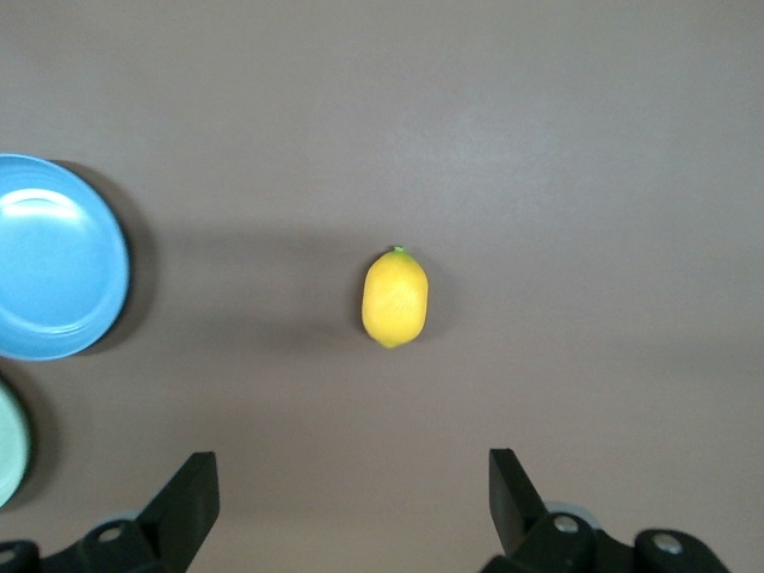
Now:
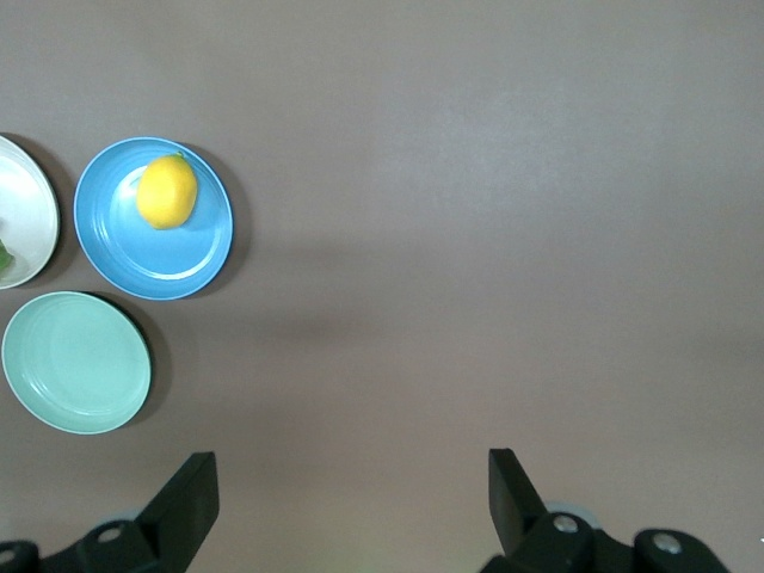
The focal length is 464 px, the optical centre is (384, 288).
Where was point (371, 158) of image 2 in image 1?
[307, 184]
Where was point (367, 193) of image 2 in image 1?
[302, 228]
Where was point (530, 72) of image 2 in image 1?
[505, 81]
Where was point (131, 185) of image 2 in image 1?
[3, 213]
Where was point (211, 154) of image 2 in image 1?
[107, 176]
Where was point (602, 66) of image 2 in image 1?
[593, 75]
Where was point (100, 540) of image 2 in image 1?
on the gripper
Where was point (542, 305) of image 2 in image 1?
[519, 366]
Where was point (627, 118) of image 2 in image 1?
[624, 141]
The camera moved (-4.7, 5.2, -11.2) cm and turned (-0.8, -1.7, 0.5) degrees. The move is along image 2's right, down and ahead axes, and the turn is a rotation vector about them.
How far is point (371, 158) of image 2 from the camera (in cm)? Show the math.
In image 1: (307, 184)
Lens distortion: small
Without the rotation = (307, 184) rotated by (0.8, 1.7, -0.5) degrees = (320, 178)
Parallax in x = 320 - 371 = -51 px
Pixels from centre = 320 - 384 = -64 px
Depth = (focal length · move right - pixels from centre · move ahead) / parallax = (464 · (-4.7) - (-64) · (-11.2)) / (-51) = (-2180.8 - 716.8) / (-51) = -2897.6 / (-51) = 56.8 cm
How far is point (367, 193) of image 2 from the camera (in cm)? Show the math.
In image 1: (302, 228)
Lens distortion: small
Without the rotation = (302, 228) rotated by (0.8, 1.7, -0.5) degrees = (315, 222)
Parallax in x = 315 - 367 = -52 px
Pixels from centre = 315 - 384 = -69 px
Depth = (focal length · move right - pixels from centre · move ahead) / parallax = (464 · (-4.7) - (-69) · (-11.2)) / (-52) = (-2180.8 - 772.8) / (-52) = -2953.6 / (-52) = 56.8 cm
